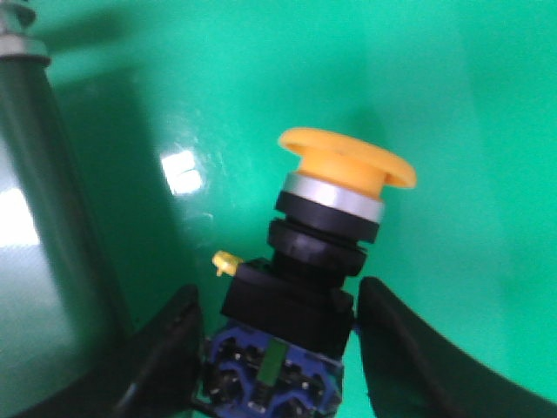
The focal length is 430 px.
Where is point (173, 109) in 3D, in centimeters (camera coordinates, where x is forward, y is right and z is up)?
(17.0, -4.0, 3.5)

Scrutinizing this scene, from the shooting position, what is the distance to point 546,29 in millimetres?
178

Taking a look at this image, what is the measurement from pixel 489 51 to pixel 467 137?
35 millimetres

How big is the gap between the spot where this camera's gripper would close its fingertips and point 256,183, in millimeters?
72

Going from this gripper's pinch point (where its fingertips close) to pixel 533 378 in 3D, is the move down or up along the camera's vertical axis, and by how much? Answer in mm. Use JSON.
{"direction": "down", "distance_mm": 49}

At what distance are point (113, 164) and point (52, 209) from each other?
64 millimetres

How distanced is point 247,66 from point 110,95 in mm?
54

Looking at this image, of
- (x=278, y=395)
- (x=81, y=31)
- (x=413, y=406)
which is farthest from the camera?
(x=81, y=31)

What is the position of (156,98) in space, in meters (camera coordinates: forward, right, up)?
(0.168, -0.047, 0.039)

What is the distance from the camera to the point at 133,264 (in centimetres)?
17.5

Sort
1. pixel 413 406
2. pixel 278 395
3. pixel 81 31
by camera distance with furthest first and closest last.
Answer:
pixel 81 31 > pixel 278 395 > pixel 413 406

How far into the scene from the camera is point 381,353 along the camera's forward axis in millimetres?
97

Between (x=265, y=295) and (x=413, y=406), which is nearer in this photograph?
(x=413, y=406)

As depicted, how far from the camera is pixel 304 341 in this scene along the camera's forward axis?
10.2 centimetres

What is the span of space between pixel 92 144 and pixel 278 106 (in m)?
0.074

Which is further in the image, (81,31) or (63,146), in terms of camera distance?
(81,31)

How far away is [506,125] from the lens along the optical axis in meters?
0.181

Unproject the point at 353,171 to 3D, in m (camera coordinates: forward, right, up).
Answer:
(0.106, 0.019, 0.007)

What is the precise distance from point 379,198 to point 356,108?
2.97 inches

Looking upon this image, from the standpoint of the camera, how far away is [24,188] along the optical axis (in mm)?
104

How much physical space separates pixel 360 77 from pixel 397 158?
7.8 cm

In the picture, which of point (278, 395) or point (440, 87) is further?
point (440, 87)

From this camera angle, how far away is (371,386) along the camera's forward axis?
0.351 ft

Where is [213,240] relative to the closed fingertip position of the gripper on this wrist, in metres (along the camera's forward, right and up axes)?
(0.061, -0.029, 0.015)

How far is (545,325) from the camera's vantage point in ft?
0.632

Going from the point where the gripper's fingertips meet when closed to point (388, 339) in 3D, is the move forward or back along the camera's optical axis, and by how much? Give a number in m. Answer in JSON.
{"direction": "back", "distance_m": 0.025}

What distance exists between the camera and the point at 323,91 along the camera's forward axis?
17.4cm
